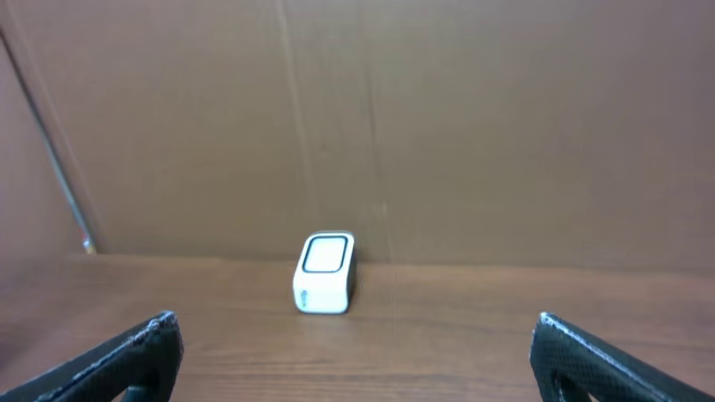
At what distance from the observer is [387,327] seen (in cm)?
54.1

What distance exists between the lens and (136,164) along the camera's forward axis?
2.755 feet

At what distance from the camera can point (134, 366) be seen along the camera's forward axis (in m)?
0.075

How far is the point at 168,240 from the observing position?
0.898 meters

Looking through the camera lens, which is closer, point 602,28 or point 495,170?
point 602,28

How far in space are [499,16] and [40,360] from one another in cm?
88.3

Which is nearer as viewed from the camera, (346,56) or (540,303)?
(540,303)

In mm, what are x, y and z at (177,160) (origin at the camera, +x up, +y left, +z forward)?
(86, 390, 795)

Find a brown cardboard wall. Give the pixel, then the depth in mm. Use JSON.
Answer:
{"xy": [447, 112], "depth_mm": 583}

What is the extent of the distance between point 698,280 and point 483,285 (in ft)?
1.014

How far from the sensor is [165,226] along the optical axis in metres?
0.880

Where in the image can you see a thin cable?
(50,145)

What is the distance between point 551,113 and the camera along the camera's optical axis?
53.7cm

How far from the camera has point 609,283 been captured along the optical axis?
0.562m

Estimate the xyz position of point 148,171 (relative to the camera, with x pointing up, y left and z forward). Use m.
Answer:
(0.064, 0.478, 0.835)

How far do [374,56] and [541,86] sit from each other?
0.256m

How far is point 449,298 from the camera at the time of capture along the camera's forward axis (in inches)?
23.05

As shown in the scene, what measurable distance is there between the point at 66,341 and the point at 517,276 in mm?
782

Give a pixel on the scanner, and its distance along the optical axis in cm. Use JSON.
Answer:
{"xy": [326, 271], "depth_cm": 58.9}

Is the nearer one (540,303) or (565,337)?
(565,337)
